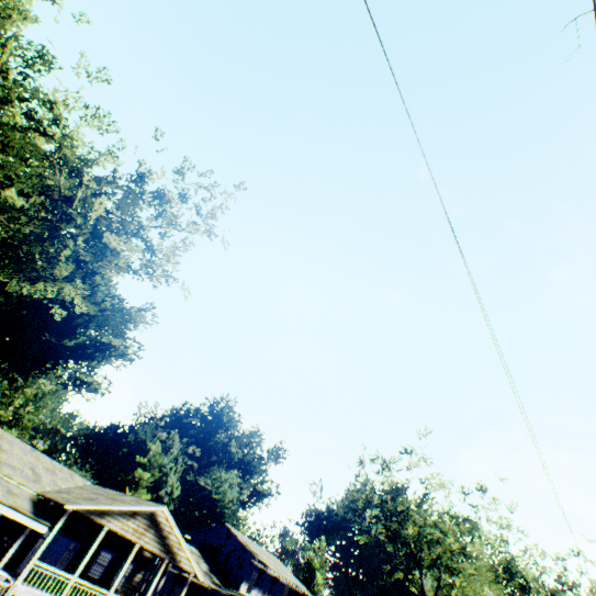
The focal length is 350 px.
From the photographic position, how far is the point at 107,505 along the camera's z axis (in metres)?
20.1

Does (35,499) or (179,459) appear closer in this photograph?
(35,499)

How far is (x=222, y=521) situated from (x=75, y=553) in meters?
34.8

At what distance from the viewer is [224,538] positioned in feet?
133

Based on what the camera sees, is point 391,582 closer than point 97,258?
No

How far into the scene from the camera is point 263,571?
37.9 meters

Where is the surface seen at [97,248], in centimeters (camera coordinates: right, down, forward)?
(-817, -201, 1428)

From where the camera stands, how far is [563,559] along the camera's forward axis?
153ft

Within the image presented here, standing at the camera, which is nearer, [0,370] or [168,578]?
[168,578]

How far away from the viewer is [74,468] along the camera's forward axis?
7578cm

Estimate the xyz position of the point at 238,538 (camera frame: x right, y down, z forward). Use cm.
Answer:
(-652, 2632, 3879)

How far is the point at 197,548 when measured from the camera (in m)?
41.4

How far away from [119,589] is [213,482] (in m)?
29.5

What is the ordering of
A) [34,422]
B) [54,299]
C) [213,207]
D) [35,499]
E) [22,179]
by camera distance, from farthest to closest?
[34,422], [54,299], [35,499], [213,207], [22,179]

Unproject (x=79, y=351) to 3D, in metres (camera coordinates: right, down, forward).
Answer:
(-29.46, 7.24, 47.51)

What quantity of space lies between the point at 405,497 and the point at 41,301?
48.8m

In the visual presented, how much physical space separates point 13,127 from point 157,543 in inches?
943

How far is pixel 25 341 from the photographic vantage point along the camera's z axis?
47.3 m

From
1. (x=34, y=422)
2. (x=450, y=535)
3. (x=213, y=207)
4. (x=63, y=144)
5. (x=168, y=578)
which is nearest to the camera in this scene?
(x=63, y=144)

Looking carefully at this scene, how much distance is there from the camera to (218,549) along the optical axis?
3979 centimetres

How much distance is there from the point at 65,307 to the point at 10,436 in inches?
978

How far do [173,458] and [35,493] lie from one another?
34246 mm

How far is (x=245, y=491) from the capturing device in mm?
54457
